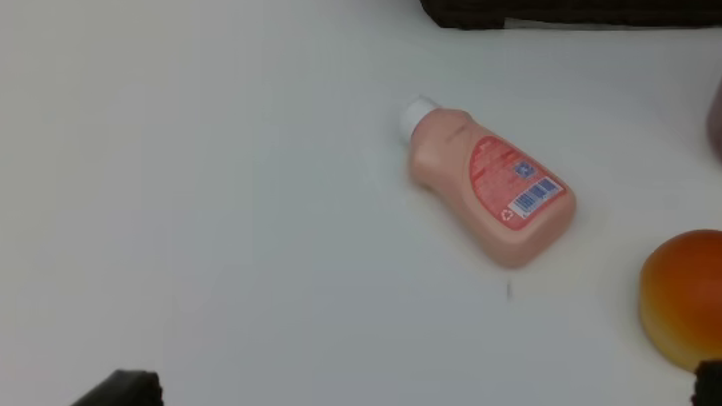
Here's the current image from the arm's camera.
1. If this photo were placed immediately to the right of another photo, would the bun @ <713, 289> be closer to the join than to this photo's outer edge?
no
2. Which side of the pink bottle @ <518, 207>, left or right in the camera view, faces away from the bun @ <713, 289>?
left
